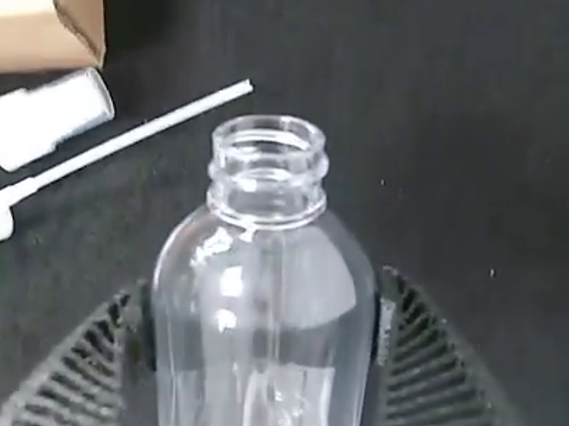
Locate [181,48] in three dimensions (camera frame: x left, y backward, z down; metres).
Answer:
(0.037, -0.228, -0.060)

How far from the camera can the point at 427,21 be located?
22.8cm

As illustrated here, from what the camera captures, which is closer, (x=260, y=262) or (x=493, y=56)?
(x=260, y=262)

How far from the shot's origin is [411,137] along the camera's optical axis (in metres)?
0.225

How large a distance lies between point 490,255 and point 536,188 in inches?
1.11

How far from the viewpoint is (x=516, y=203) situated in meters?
0.223

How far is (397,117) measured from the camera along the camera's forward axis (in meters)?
0.225

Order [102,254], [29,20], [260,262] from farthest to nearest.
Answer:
[102,254], [29,20], [260,262]

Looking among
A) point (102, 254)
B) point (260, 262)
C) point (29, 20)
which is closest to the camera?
point (260, 262)

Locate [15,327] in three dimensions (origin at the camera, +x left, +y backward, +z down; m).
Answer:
(0.095, -0.220, 0.041)

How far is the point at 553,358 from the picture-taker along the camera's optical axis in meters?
0.218

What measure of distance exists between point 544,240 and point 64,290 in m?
0.168

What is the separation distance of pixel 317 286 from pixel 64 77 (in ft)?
0.501

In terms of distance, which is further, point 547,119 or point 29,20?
point 547,119

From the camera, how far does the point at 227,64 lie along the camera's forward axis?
0.747 ft

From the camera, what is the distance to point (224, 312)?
0.368 ft

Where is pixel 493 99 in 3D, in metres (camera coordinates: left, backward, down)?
(-0.073, -0.226, -0.040)

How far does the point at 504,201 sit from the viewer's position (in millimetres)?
223

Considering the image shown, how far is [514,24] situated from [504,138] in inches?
1.62

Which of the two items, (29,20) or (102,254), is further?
(102,254)

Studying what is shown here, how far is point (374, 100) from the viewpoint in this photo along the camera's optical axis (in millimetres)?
226

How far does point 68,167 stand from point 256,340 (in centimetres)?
14.0

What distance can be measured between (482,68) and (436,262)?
0.070 metres
